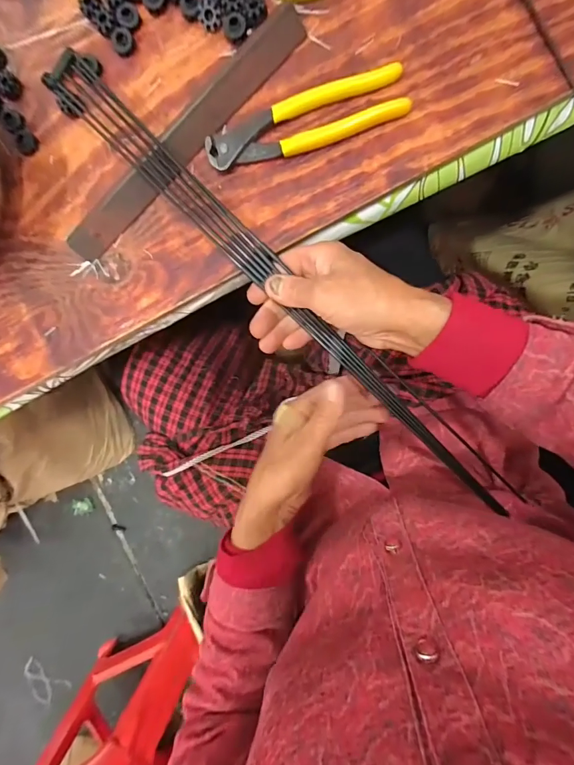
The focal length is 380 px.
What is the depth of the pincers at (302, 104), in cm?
31.5
